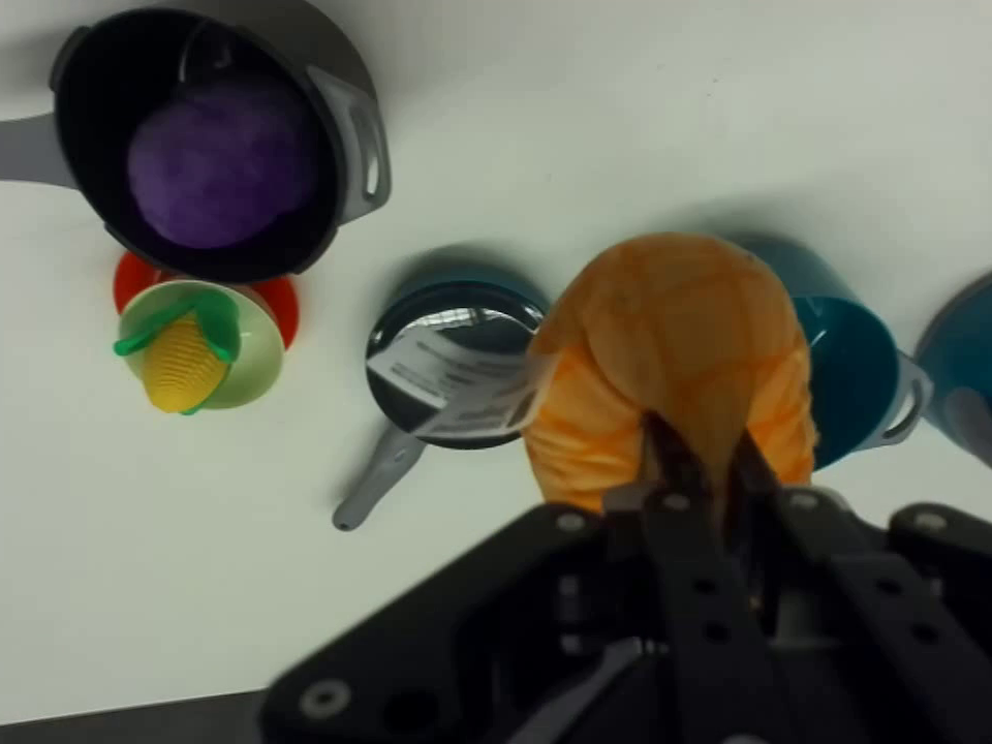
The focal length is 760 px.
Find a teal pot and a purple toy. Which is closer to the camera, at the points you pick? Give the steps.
Teal pot: at (851, 378), depth ≈ 41.2 cm
Purple toy: at (222, 164), depth ≈ 30.9 cm
Comparison: 30.9 < 41.2
Closer to the camera: purple toy
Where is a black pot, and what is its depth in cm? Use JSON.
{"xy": [100, 97], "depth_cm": 30.3}
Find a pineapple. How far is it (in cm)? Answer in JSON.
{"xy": [669, 330], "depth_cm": 16.9}
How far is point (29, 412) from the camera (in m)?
0.46
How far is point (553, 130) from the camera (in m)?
0.38
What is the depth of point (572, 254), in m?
0.42
